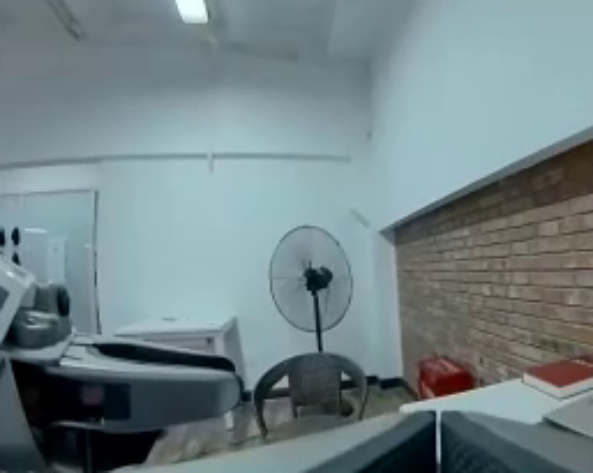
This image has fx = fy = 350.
estimated depth of the point at (x=478, y=185) ... 1.27 m
measured distance the point at (x=478, y=185) to the point at (x=437, y=370) ... 0.97 m
estimated 3D distance, the point at (x=374, y=372) to the point at (x=282, y=146) ... 2.11 m
less depth (the point at (x=437, y=370) vs the point at (x=164, y=162)) ... The point at (x=437, y=370)
farther one between the point at (x=317, y=291) and the point at (x=282, y=146) ... The point at (x=282, y=146)
depth offset the point at (x=374, y=372) relative to the point at (x=471, y=248) ... 1.37 m
straight-line distance the point at (x=317, y=291) to the point at (x=471, y=248) ... 1.30 m
